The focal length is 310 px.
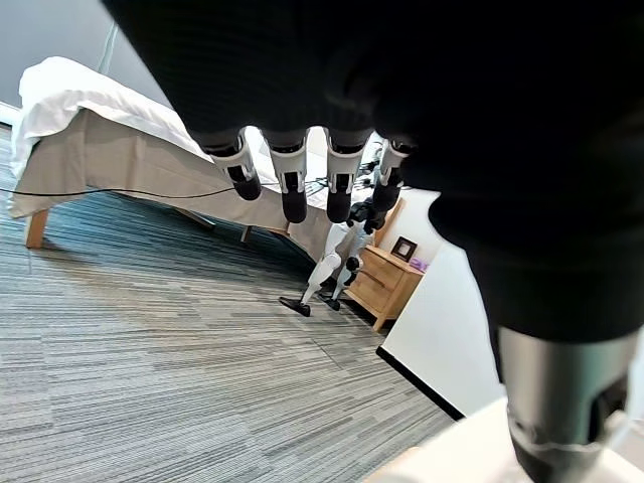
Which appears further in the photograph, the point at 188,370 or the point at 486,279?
the point at 188,370

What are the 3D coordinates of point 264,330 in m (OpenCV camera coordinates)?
(-0.266, 0.291, 1.293)

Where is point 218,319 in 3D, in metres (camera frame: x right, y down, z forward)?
(-0.422, 0.228, 1.208)

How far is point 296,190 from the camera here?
0.164 m

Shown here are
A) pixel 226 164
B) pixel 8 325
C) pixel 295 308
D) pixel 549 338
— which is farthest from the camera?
pixel 295 308

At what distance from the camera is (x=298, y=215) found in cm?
20.5

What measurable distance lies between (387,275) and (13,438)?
1.728m

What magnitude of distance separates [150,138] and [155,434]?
1098 millimetres

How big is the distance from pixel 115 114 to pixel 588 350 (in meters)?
1.486

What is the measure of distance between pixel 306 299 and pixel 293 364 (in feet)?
1.896

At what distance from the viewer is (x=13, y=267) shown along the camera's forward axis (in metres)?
0.964

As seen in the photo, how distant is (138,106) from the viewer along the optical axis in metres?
1.197

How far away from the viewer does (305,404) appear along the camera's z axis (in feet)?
3.329

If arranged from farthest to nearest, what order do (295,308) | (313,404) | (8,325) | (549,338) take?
(295,308) → (313,404) → (8,325) → (549,338)

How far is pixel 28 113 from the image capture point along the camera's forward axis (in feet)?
3.363

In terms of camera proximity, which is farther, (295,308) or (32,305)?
(295,308)

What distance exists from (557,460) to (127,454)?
2.726 feet

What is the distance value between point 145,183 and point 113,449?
3.422 ft

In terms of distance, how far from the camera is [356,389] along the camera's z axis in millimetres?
1214

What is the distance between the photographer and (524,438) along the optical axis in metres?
0.079

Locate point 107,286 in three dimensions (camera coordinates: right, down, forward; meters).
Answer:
(-0.759, 0.089, 1.080)

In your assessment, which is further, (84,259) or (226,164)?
(84,259)

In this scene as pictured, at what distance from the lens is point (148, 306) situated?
1.085m
